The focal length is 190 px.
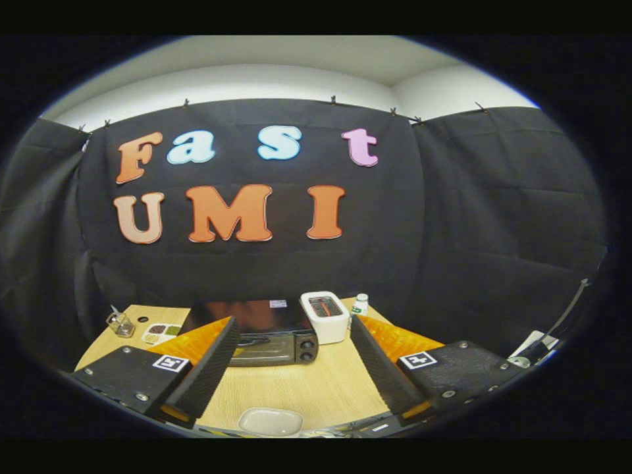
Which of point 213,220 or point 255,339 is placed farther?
point 213,220

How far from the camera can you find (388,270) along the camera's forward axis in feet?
3.249

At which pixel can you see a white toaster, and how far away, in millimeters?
(325, 318), 515 millimeters

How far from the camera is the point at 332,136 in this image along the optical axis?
84.7cm

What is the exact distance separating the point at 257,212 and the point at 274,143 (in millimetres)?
365

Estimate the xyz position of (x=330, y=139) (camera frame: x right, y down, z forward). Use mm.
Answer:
(112, -510, 847)

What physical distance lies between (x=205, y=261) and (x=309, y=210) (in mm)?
575

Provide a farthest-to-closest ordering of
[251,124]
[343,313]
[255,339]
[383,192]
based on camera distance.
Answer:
1. [383,192]
2. [251,124]
3. [343,313]
4. [255,339]

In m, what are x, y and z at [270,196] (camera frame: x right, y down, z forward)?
(-0.205, -0.187, 0.823)

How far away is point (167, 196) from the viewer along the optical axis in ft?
2.230

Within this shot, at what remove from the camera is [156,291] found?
72.8 cm

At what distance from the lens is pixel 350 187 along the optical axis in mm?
896

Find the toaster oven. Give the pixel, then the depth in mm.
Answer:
[270,332], 411 mm

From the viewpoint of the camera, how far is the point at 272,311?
1.737 ft

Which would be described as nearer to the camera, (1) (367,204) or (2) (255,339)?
(2) (255,339)

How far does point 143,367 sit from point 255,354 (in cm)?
48.2

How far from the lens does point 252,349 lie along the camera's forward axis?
420mm

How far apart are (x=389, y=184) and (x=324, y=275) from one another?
639 mm

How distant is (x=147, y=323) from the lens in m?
0.472
